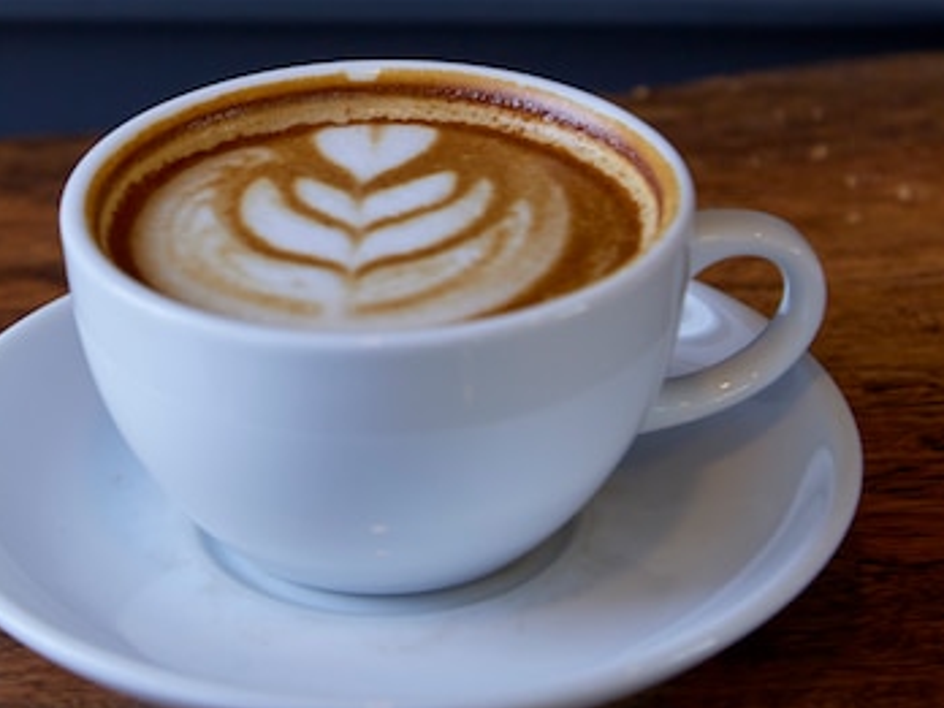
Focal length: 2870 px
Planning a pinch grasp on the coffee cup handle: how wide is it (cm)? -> 2.4 cm
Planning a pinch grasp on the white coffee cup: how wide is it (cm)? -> 11.4 cm
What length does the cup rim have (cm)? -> 10.1 cm
